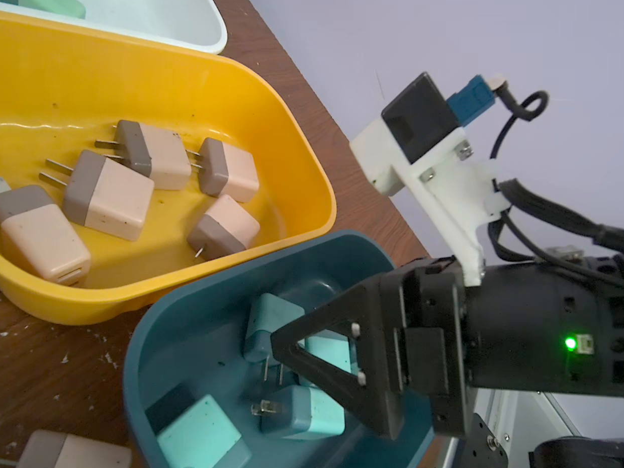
sensor-to-point column 171, row 222 distance: 26.3cm
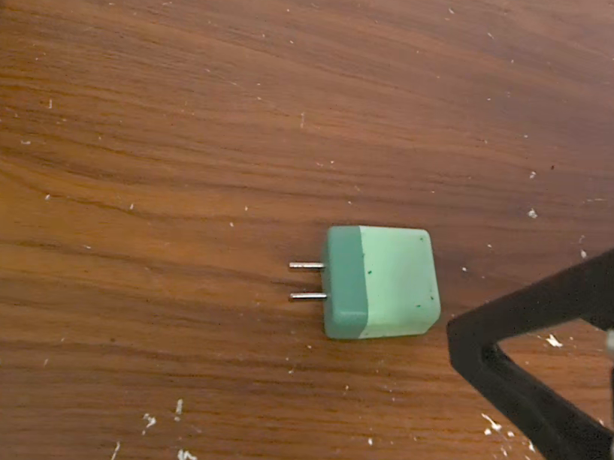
sensor-to-point column 338, row 74 distance: 28.5cm
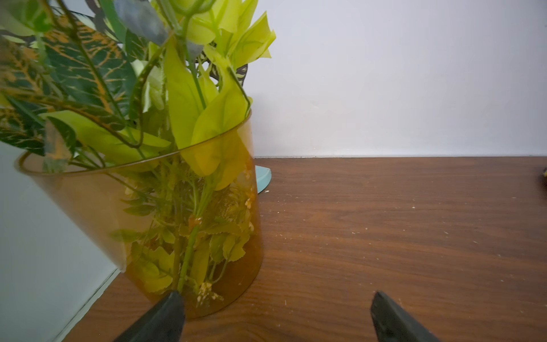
sensor-to-point column 428, row 76 distance: 38.1cm
